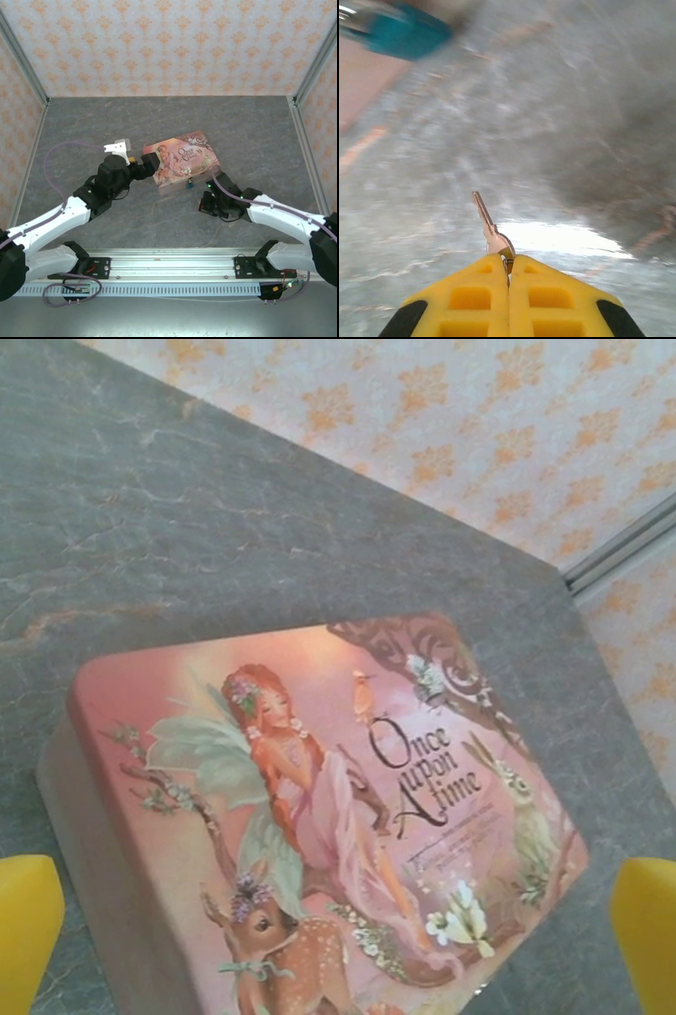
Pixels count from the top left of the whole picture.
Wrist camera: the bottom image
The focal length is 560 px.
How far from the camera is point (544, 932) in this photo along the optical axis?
0.394 metres

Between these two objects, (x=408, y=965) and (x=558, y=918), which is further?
(x=558, y=918)

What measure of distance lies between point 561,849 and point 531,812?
0.085ft

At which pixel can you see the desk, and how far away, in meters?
(96,508), 0.349 meters

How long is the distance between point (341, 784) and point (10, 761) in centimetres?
14.9

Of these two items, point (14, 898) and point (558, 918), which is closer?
point (14, 898)

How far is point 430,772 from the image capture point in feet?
0.913

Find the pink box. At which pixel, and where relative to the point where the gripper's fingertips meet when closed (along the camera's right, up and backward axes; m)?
(321, 818), offset (-0.006, -0.022, -0.131)

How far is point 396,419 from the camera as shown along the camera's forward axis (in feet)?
1.843

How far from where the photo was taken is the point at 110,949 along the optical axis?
0.701 feet

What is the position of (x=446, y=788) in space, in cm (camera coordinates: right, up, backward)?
(5.5, -5.6, -27.9)

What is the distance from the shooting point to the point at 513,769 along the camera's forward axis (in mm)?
321

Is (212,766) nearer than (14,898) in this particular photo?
No

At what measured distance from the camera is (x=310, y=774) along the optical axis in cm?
23.2

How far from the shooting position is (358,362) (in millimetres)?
502

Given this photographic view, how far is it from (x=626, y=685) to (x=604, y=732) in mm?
200

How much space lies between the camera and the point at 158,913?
0.171 meters

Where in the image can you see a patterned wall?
(518,424)

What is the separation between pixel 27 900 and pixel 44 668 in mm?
220

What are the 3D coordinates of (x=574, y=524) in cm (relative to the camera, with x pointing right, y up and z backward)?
(32.2, 20.7, -75.4)
